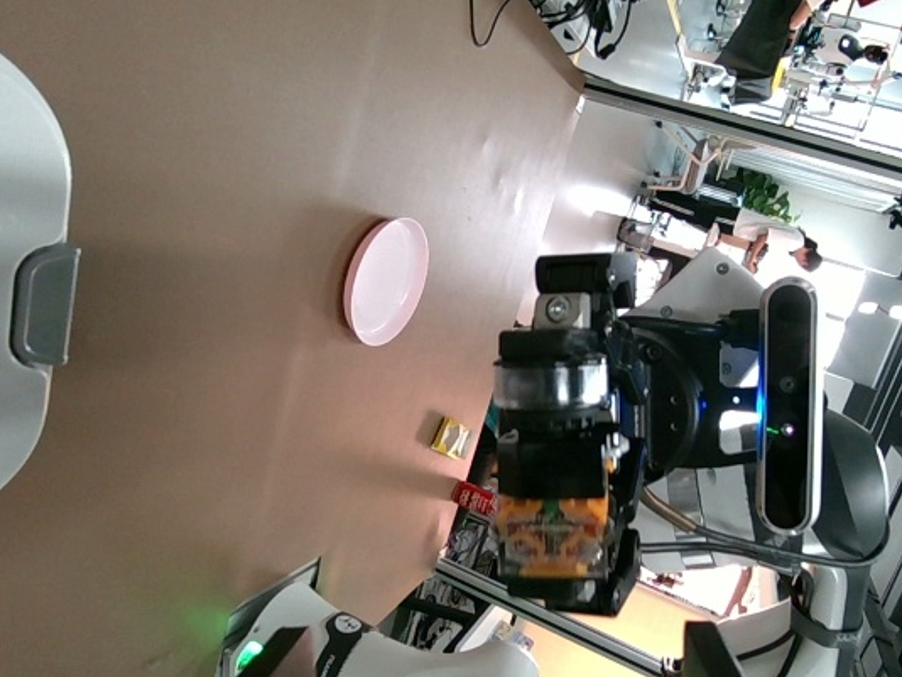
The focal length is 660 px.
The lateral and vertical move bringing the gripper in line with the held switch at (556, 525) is 14 millimeters right and 15 millimeters up.
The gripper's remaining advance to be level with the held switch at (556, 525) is 48 millimeters.
